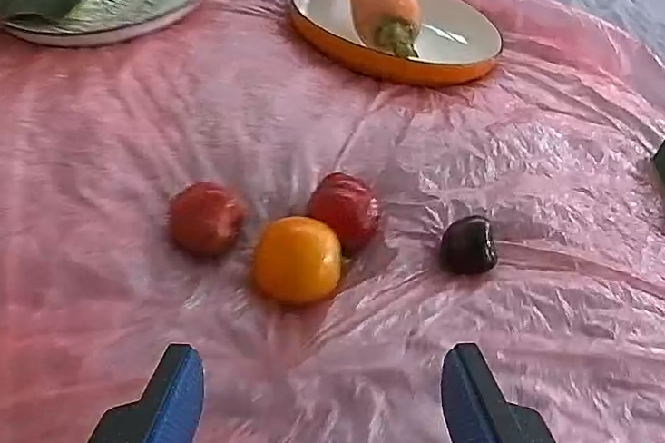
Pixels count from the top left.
Operator: To put the patterned plate seen at x=121, y=8 where the orange seen at x=297, y=253 is, should it go right or left in the photo?
Robot: right
Operator: Is the orange seen at x=297, y=253 too big across to fit between gripper fingers set to 0.02m? Write 1 for yes and 0 for no.
Robot: 1
Operator: Which way, closer to the camera or farther from it, must the orange seen at x=297, y=253 be carried to arrive at the patterned plate seen at x=121, y=8?
Robot: farther
Operator: From the camera's view, to reach the carrot, which way must the patterned plate seen at x=121, y=8 travel horizontally?
Robot: right
Operator: Picture-wise, does getting the orange seen at x=297, y=253 to the carrot require moving it down or up?
Robot: up
Operator: with the patterned plate seen at x=121, y=8 as reference, is the orange seen at x=297, y=253 up or down in the image
Robot: down
